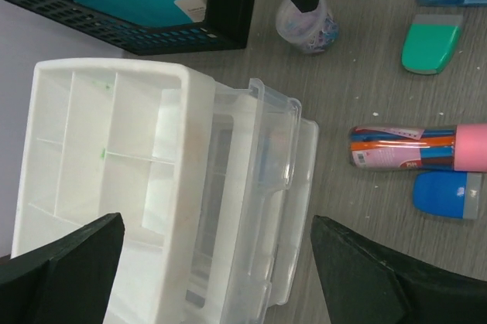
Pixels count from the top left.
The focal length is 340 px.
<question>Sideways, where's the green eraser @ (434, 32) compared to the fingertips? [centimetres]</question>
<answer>Maybe 21.0 centimetres to the right.</answer>
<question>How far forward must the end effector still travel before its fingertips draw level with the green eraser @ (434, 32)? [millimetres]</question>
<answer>Approx. 232 millimetres.</answer>
